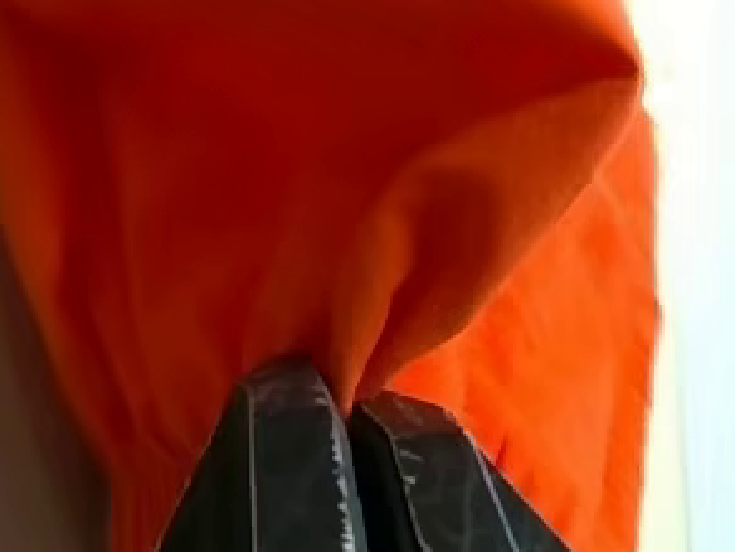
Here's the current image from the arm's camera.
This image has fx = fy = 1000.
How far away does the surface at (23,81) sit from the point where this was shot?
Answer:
0.106 m.
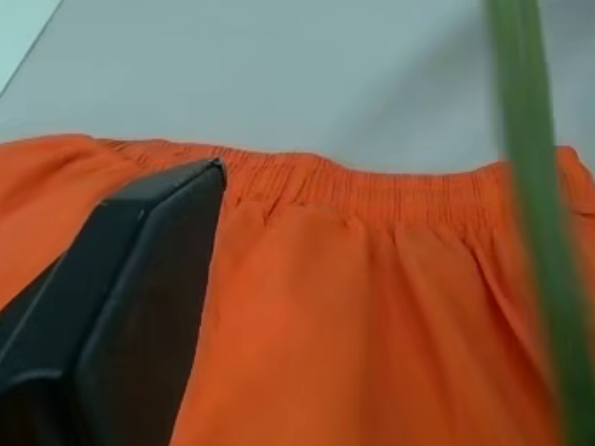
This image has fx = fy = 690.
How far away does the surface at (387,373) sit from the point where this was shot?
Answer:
0.239 m.
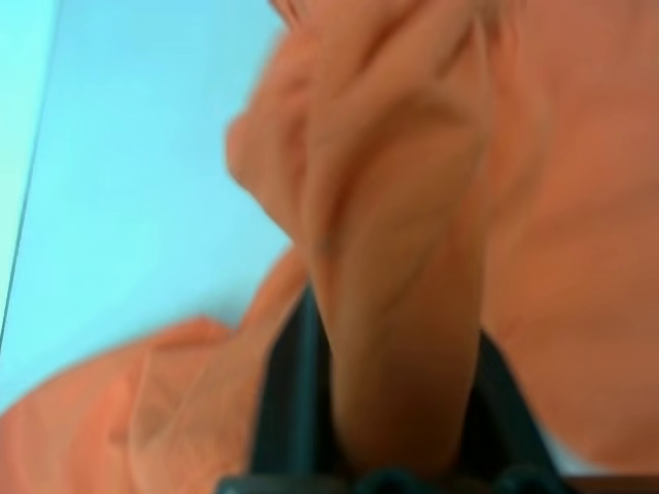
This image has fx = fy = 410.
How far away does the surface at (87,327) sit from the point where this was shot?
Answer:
0.228 m.
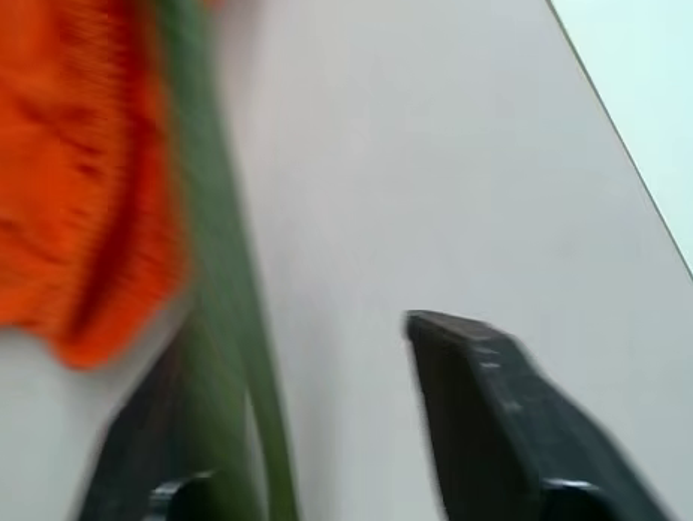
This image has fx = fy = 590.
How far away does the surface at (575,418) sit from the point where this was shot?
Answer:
0.068 m.
